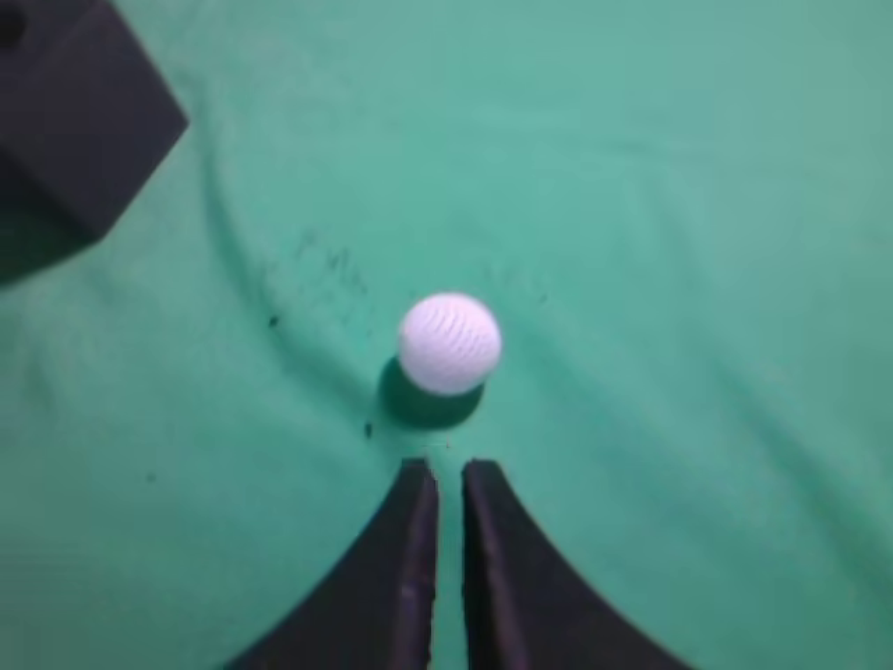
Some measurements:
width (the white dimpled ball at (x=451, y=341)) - 3.8 centimetres
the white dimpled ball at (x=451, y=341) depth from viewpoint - 24.5 centimetres
